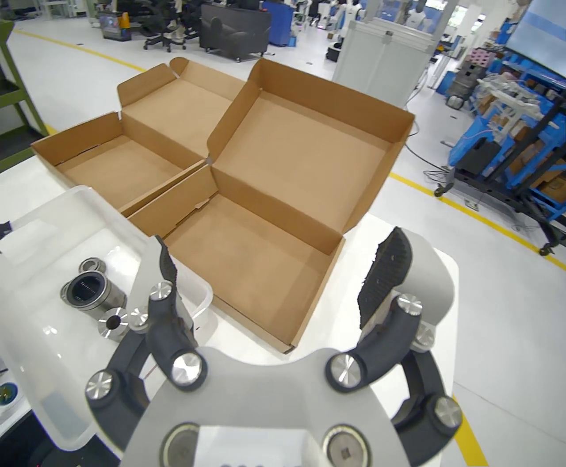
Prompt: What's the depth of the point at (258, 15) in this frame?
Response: Approximately 2876 mm.

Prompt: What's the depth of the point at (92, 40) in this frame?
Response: Approximately 2864 mm.

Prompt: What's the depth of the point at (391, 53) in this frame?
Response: Approximately 2066 mm.

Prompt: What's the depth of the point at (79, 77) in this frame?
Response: Approximately 2009 mm.

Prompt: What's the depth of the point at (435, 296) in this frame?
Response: Approximately 74 mm.

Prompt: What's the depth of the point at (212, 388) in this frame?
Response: Approximately 56 mm.

